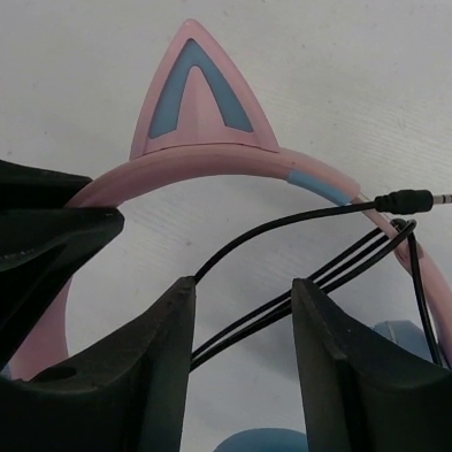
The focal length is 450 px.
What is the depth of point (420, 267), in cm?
15.0
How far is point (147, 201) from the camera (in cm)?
34.9
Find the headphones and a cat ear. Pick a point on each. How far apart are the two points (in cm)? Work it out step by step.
Headphones: at (201, 125), depth ≈ 15.3 cm
Cat ear: at (199, 100), depth ≈ 15.1 cm
Gap across the image ≈ 0.8 cm
Depth gap = 15.3 - 15.1 = 0.2 cm
Distance = sqrt(gap across the image^2 + depth gap^2) = sqrt(0.8^2 + 0.2^2) = 0.8 cm
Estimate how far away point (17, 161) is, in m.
0.372
